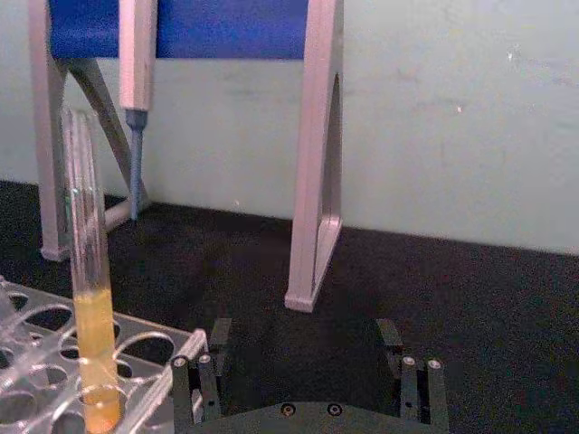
Q1. Determine whether pixel 518,89 or the test tube near 91,299 is closer to the camera. Use a full sentence.
A1. In the depth comparison of pixel 518,89 and the test tube near 91,299, the closer one is the test tube near 91,299.

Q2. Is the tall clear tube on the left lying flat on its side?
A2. No, it is standing upright in a rack.

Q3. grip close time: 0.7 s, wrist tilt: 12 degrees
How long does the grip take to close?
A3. The grip takes 0.7 s to close.

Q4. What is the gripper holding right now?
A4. The gripper isn't holding anything; its jaws are open and empty.

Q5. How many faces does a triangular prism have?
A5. A triangular prism has five faces.

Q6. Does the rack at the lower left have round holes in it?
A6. Yes, the rack has several round holes.

